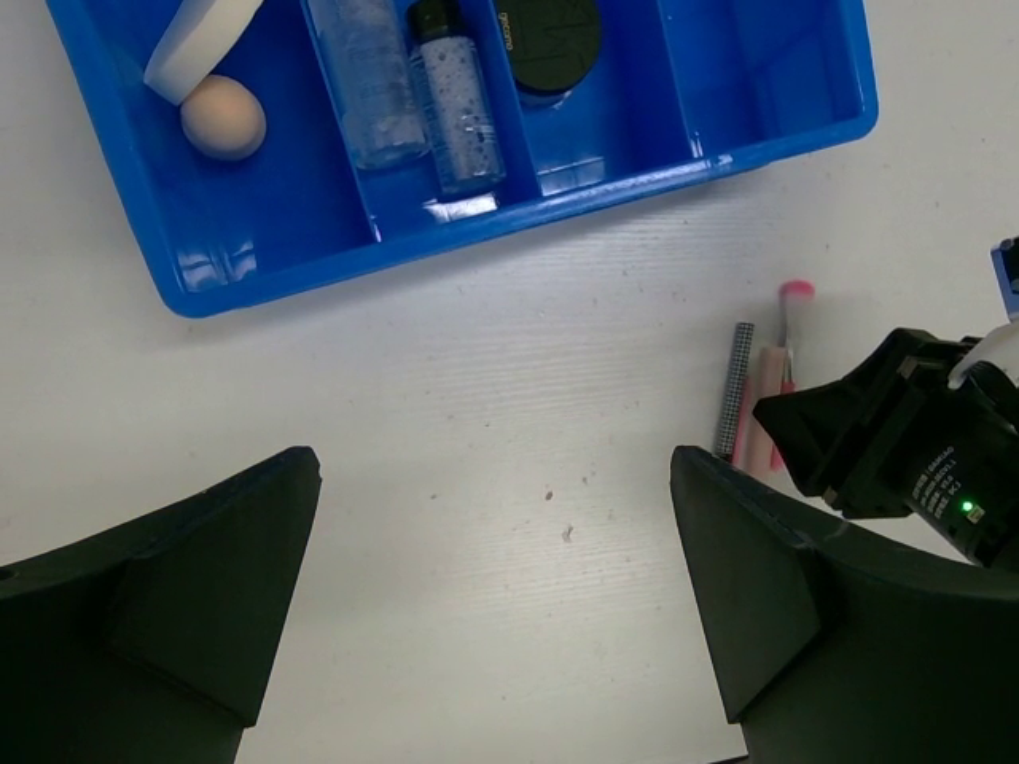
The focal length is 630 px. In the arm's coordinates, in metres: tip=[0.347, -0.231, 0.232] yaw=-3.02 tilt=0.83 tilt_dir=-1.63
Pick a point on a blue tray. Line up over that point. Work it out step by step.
Blue tray: at (702, 91)
Going straight down, the gripper lands at: (430, 392)
Offset right in the image ≈ 0.163 m
Offset up in the image ≈ 0.178 m
Image right, in the arm's axes = (cos(yaw), sin(yaw)) = (cos(-3.02), sin(-3.02)) = (-0.993, -0.121)
Image up, in the arm's axes = (-sin(yaw), cos(yaw)) = (0.121, -0.993)
Move = offset right × image right + offset up × image up = 0.163 × (-0.993, -0.121) + 0.178 × (0.121, -0.993) = (-0.140, -0.196) m
New position = tip + move = (0.347, -0.231) + (-0.140, -0.196) = (0.207, -0.427) m
Length of the move = √((-0.140)² + (-0.196)²) = 0.241 m
Already lined up (within 0.02 m)? 0.241 ≥ 0.02, so no
